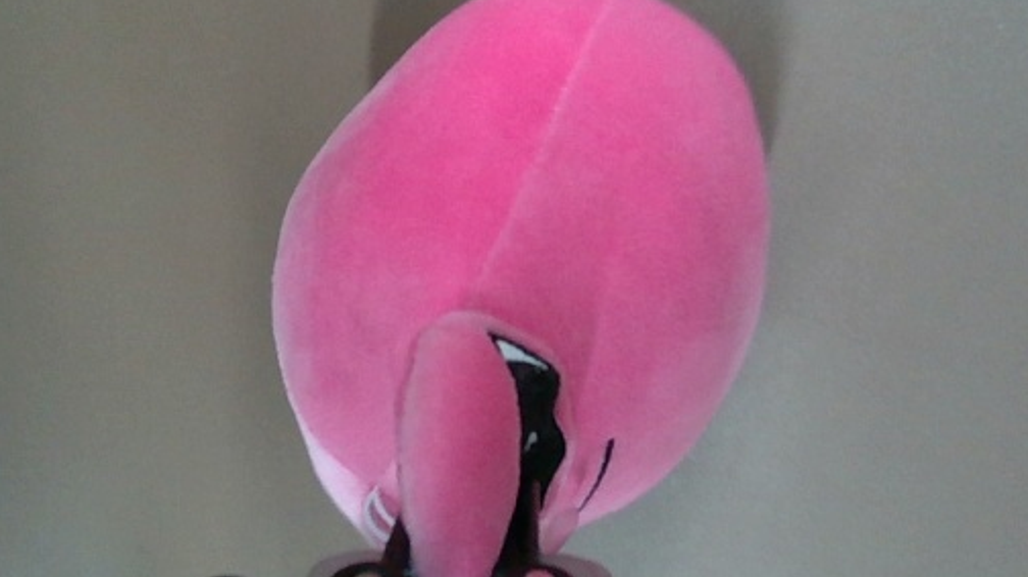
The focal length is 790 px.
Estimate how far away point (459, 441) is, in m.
0.132
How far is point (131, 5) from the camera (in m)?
0.317
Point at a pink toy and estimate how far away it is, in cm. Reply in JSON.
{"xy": [537, 211], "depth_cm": 16.0}
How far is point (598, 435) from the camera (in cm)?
15.8
